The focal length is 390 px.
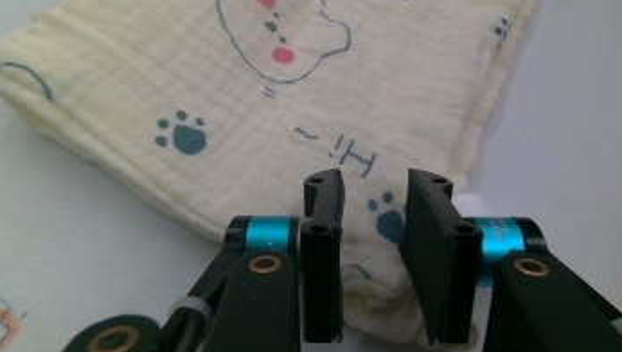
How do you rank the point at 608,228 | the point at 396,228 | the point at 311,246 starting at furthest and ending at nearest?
the point at 608,228 → the point at 396,228 → the point at 311,246

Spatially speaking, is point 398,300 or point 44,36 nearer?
point 398,300

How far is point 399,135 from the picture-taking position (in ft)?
0.395

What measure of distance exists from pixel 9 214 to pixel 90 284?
0.034 m

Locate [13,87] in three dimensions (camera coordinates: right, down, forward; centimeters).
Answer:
(-7.4, -2.2, 10.2)

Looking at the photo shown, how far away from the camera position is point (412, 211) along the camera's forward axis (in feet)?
0.296

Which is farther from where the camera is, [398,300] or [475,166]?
[475,166]

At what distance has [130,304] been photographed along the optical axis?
10.1 centimetres

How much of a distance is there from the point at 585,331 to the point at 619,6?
21.9 centimetres

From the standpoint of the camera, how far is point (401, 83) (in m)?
0.144

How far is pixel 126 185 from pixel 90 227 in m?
0.015

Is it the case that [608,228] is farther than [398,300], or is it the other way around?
[608,228]

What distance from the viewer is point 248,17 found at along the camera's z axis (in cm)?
14.7

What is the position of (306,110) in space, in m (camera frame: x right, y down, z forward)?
(-0.001, -0.023, 0.135)

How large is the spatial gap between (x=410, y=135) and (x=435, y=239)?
5.4 centimetres

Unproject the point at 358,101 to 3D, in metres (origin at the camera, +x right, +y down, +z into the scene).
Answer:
(0.017, -0.026, 0.138)

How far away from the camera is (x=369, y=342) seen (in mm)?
96

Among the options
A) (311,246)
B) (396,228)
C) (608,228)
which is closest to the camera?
(311,246)

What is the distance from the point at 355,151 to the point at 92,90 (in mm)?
81

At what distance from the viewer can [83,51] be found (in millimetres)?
125

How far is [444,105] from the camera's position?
0.458 ft

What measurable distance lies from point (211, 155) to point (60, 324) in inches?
2.28

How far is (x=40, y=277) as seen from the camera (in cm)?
10.4
